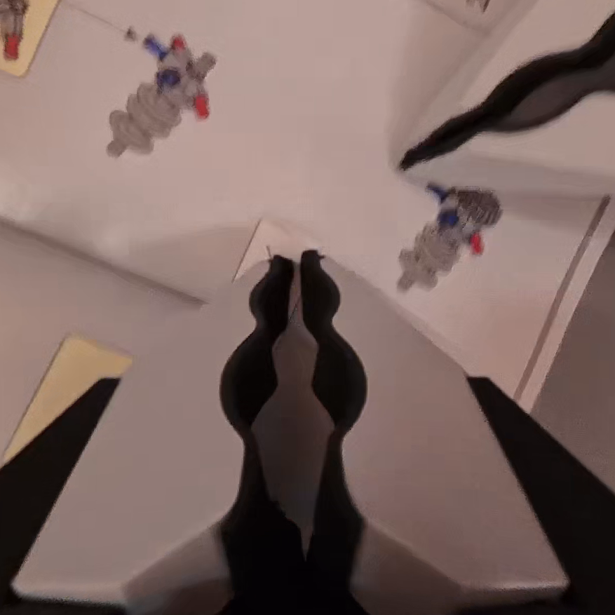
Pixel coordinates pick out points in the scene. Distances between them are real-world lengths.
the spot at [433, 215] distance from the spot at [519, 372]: 5 cm
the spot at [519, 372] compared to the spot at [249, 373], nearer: the spot at [249, 373]
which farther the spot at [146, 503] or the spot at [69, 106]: the spot at [69, 106]
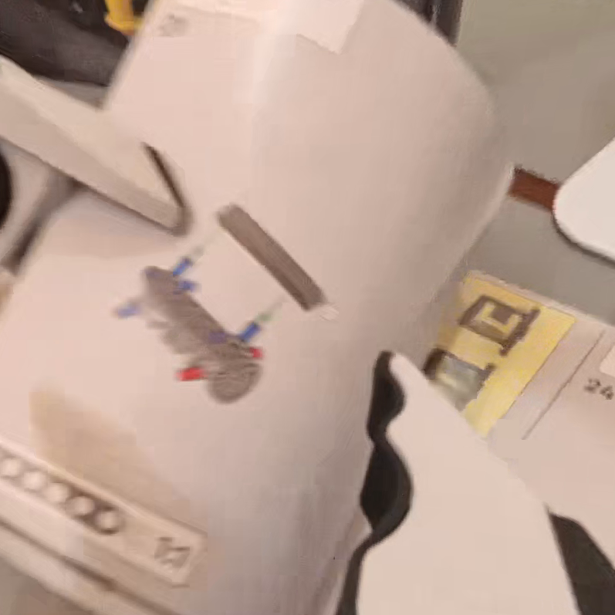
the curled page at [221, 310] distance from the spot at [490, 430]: 13 cm
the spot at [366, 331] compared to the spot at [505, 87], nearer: the spot at [366, 331]
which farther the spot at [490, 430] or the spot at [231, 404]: the spot at [490, 430]
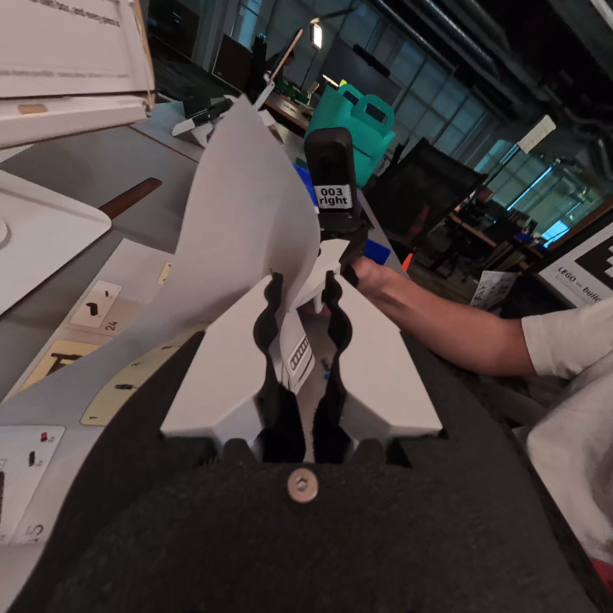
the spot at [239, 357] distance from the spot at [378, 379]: 4 cm
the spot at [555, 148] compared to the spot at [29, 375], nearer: the spot at [29, 375]
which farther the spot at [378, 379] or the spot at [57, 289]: the spot at [57, 289]
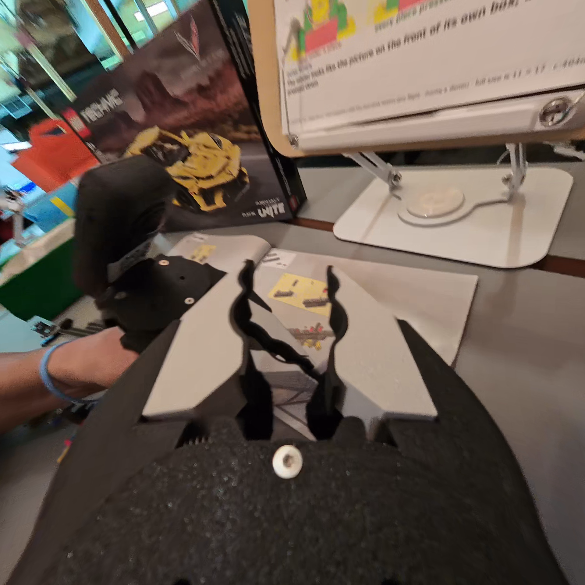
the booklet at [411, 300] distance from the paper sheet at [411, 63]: 18 cm
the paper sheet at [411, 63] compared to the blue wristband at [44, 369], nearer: the paper sheet
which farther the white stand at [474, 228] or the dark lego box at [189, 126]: the dark lego box
